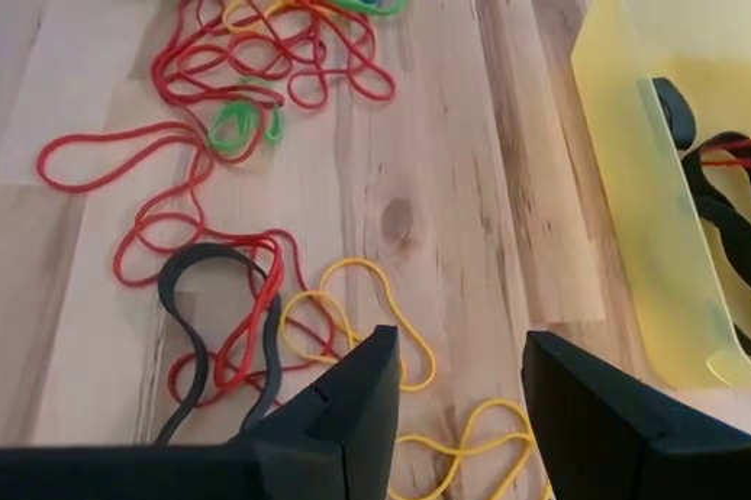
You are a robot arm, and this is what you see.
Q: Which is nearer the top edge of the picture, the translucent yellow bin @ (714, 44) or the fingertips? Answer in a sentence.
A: The translucent yellow bin @ (714, 44) is nearer the top of the picture than the fingertips.
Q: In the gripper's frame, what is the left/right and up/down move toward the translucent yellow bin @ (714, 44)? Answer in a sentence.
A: You'd go 0.199 m to the right and 0.085 m up.
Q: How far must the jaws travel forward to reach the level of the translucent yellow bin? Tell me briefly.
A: Approximately 0.275 m.
